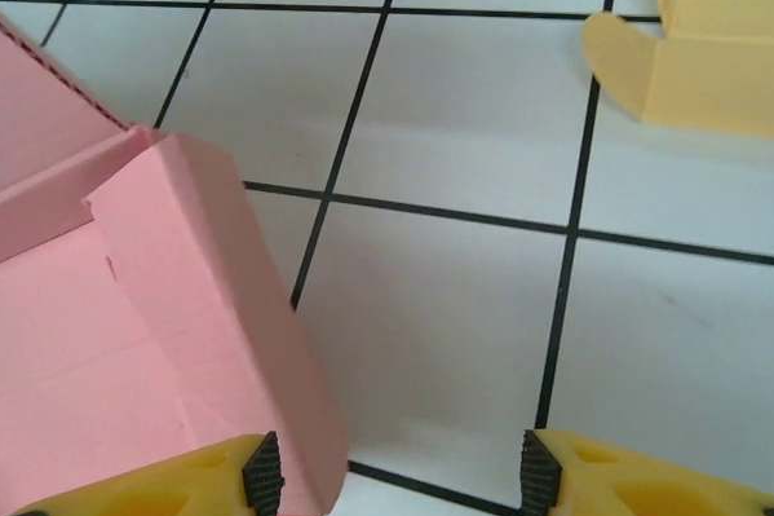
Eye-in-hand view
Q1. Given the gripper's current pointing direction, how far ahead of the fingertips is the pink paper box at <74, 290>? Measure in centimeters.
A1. 7.7 cm

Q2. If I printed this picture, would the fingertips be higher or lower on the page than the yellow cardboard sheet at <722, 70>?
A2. Lower

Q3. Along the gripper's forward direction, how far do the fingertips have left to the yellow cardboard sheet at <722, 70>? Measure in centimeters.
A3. 13.0 cm

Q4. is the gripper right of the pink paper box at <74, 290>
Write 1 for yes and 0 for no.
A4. 1

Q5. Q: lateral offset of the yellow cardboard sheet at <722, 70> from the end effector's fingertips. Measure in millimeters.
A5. Right: 120 mm

